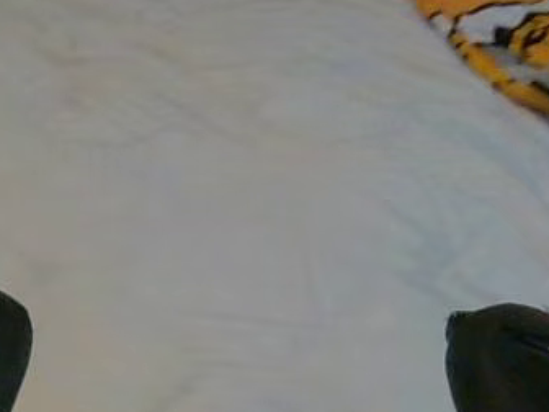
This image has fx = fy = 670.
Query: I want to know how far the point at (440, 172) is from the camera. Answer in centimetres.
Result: 48.1 centimetres
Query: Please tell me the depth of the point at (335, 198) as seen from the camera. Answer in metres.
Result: 0.452 metres
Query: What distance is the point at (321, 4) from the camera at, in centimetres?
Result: 71.2 centimetres
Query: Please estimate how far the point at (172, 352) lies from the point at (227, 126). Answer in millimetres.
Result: 223 millimetres
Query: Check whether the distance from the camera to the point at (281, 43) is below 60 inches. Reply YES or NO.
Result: YES
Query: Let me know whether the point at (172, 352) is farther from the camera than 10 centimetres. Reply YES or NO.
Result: YES
